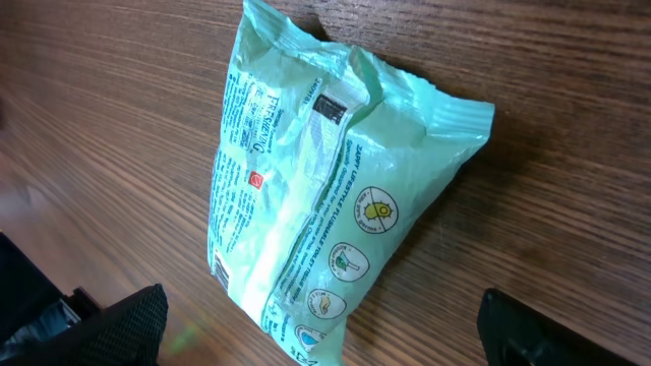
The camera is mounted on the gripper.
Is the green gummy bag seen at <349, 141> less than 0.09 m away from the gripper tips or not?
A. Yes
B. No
A. Yes
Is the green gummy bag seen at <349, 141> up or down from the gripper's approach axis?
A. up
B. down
A. up
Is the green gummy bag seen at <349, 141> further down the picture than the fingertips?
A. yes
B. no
B. no
